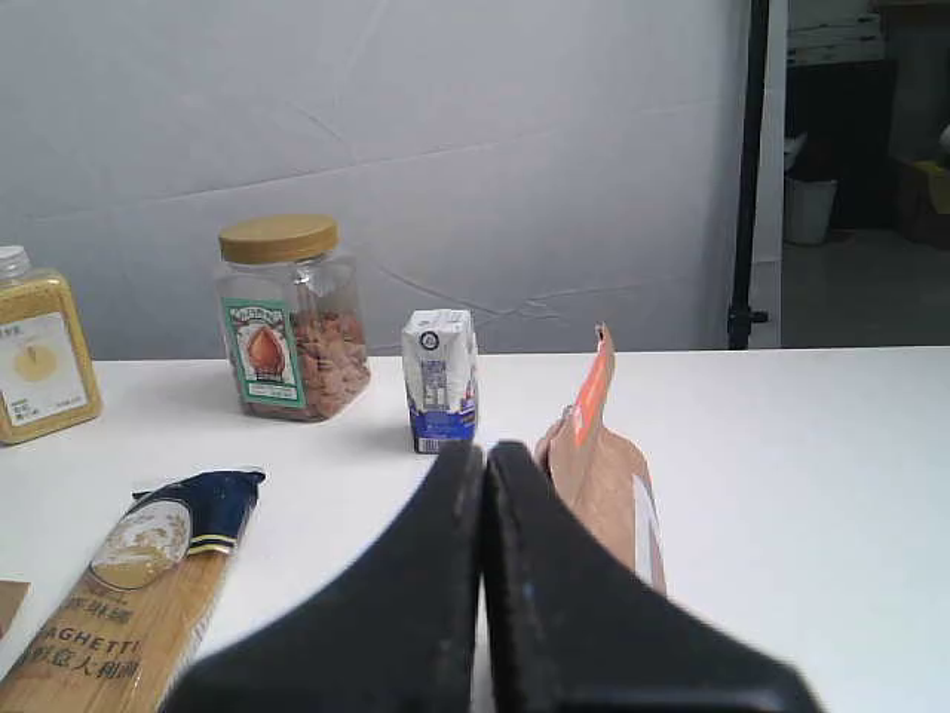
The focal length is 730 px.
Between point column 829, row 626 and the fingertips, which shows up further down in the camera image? In the camera image, point column 829, row 626 appears further down.
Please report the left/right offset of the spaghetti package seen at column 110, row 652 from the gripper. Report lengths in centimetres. About 17.9 centimetres to the left.
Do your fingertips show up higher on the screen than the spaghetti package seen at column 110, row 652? Yes.
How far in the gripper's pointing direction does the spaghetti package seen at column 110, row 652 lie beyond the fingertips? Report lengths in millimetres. Close to 187 millimetres.
